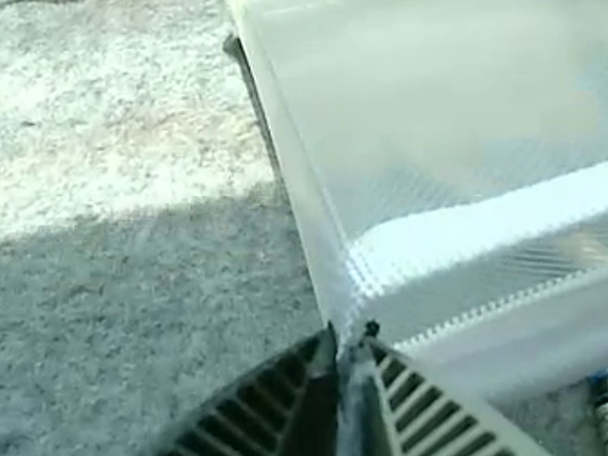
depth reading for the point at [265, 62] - 28 cm
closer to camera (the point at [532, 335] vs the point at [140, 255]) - The point at [532, 335]
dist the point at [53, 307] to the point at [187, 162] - 6 cm
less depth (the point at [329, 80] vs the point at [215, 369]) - The point at [215, 369]
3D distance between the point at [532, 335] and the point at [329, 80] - 14 cm
